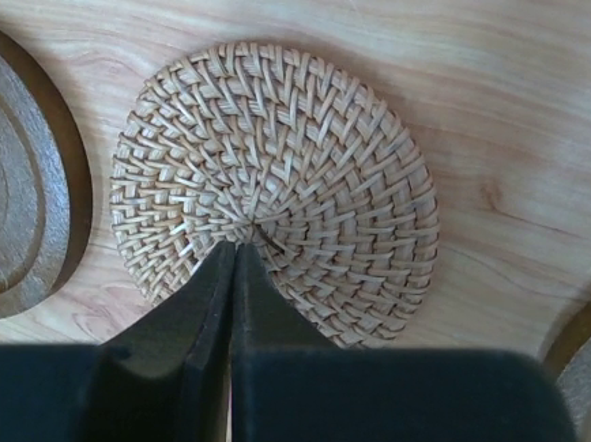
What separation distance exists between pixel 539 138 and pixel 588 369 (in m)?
0.056

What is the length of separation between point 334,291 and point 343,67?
60 mm

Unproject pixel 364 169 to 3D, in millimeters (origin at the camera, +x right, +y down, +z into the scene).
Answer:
(17, -13, 134)

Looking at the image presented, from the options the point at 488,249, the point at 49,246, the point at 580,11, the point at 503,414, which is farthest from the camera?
the point at 49,246

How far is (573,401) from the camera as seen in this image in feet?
0.443

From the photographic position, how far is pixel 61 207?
163mm

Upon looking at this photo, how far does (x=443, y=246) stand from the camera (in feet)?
0.459

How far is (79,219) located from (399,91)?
4.21 inches

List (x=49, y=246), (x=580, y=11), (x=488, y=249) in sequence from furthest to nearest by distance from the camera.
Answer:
(x=49, y=246), (x=488, y=249), (x=580, y=11)

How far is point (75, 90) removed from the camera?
157mm

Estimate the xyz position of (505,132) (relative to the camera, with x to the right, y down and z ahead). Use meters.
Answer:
(0.050, -0.021, 0.128)

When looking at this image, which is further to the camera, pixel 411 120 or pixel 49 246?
pixel 49 246

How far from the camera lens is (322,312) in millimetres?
151

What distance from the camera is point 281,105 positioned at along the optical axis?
0.134 m

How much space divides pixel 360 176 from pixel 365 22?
0.123 ft

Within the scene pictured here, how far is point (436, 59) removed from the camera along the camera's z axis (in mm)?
126

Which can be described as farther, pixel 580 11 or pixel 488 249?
pixel 488 249

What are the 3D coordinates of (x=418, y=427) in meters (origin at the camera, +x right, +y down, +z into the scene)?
(0.007, 0.012, 0.032)

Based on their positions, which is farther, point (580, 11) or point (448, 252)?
point (448, 252)

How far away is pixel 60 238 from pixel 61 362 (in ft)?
0.486

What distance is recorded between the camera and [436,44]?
0.125 metres

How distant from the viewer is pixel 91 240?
0.576 ft

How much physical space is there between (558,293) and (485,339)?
0.072 feet
